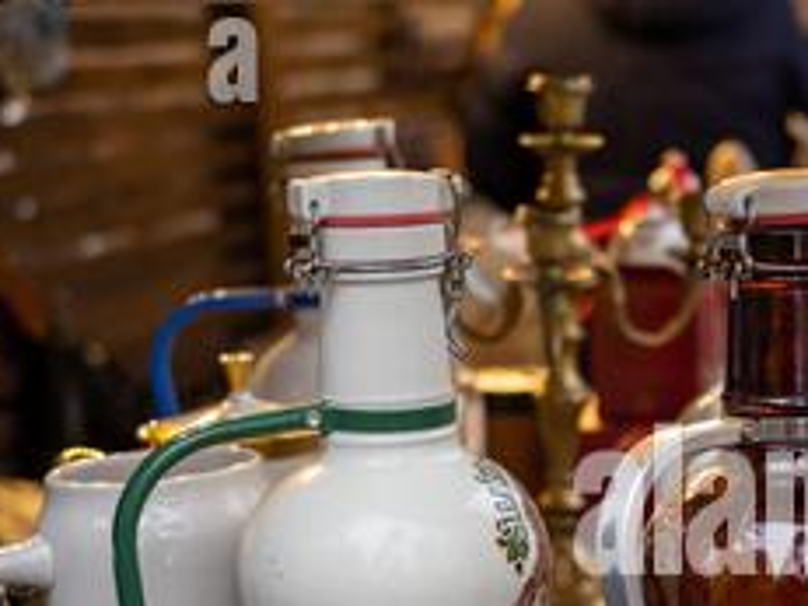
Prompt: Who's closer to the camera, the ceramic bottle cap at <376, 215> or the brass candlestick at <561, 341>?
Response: the ceramic bottle cap

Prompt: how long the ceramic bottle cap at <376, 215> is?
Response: 0.2 feet

